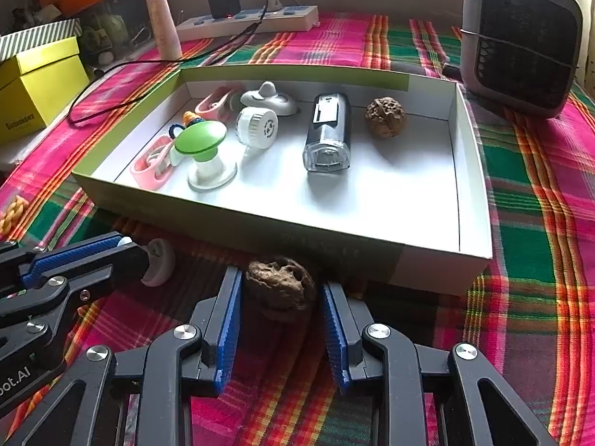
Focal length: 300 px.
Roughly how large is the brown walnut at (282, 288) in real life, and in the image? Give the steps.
Physical size ≈ 2.7 cm
Opposite edges: (265, 260), (301, 318)
Size in pixels = √((301 - 265)² + (318 - 260)²) = 68 px
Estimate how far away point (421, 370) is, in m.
0.063
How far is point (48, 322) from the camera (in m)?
0.068
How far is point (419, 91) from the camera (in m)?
0.189
